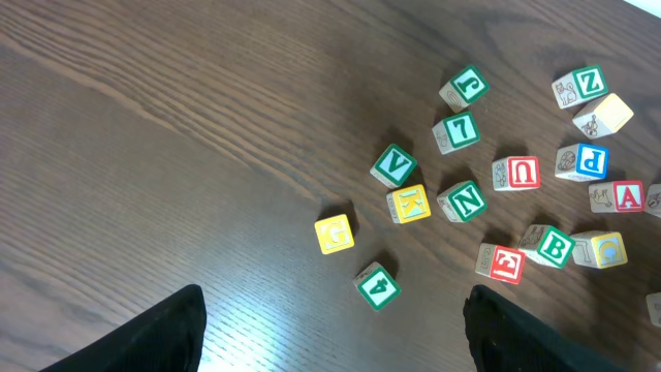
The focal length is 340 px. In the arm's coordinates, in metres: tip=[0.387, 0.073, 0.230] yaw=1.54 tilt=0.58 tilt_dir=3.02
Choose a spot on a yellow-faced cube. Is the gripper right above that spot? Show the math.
Yellow-faced cube: pixel (334, 234)
Going straight down, the gripper lands at: (316, 249)
Gap right in the image ≈ 0.015 m
Gap up in the image ≈ 0.015 m
Image right, in the arm's axes = (cos(yaw), sin(yaw)) = (cos(1.54), sin(1.54)) = (0.031, 1.000)
Image up, in the arm's axes = (-sin(yaw), cos(yaw)) = (-1.000, 0.031)
Move = gap right × image right + gap up × image up = 0.015 × (0.031, 1.000) + 0.015 × (-1.000, 0.031) = (-0.015, 0.015) m
New position = tip + move = (0.387, 0.073) + (-0.015, 0.015) = (0.372, 0.088) m
Length of the move = √((-0.015)² + 0.015²) = 0.021 m
Lined up (within 0.02 m)? 0.021 ≥ 0.02, so no
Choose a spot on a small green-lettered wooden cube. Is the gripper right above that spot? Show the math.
Small green-lettered wooden cube: pixel (455, 130)
Going straight down, the gripper lands at: (316, 249)
Gap right in the image ≈ 0.130 m
Gap up in the image ≈ 0.113 m
Image right, in the arm's axes = (cos(yaw), sin(yaw)) = (cos(1.54), sin(1.54)) = (0.031, 1.000)
Image up, in the arm's axes = (-sin(yaw), cos(yaw)) = (-1.000, 0.031)
Move = gap right × image right + gap up × image up = 0.130 × (0.031, 1.000) + 0.113 × (-1.000, 0.031) = (-0.109, 0.134) m
New position = tip + move = (0.387, 0.073) + (-0.109, 0.134) = (0.278, 0.207) m
Length of the move = √((-0.109)² + 0.134²) = 0.173 m
Lined up (within 0.02 m)? 0.173 ≥ 0.02, so no
